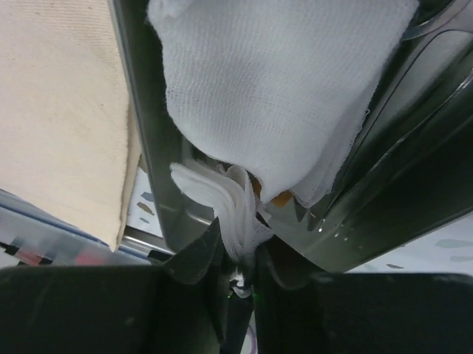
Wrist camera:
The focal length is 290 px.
### Operator check: the small silver metal tray seen at (148, 147) left or right of TCP?
Left.

